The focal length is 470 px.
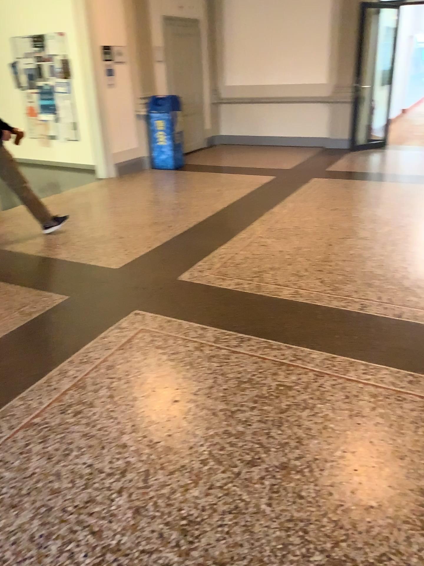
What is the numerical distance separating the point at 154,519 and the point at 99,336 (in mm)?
1345

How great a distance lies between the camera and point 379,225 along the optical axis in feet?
14.9

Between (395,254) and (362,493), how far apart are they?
2510mm

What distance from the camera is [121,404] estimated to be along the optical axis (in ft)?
7.34

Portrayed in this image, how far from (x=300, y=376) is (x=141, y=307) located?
4.00 ft

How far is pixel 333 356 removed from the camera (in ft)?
8.34

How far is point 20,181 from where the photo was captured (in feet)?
14.8

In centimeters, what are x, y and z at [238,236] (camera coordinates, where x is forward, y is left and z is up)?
(438, -26, 37)

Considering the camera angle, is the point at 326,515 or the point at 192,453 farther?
the point at 192,453

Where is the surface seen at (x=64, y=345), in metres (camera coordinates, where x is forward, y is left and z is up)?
(2.75, 0.86, -0.40)

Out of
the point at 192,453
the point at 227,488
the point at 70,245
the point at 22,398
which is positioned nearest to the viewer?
the point at 227,488

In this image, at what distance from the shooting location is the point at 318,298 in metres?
3.16

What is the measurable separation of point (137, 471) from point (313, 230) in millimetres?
3160

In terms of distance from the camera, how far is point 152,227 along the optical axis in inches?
186

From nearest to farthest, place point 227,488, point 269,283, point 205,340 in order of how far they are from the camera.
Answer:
point 227,488 → point 205,340 → point 269,283

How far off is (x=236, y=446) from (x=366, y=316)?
1.36 metres

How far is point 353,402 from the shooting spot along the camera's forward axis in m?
2.19

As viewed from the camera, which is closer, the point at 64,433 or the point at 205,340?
the point at 64,433

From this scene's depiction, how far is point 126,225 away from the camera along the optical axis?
4809 mm

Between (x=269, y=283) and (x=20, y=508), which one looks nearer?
(x=20, y=508)

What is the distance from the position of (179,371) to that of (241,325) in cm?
58

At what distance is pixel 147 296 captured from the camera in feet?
10.8

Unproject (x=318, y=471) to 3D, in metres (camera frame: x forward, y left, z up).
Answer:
(1.83, -0.42, -0.75)
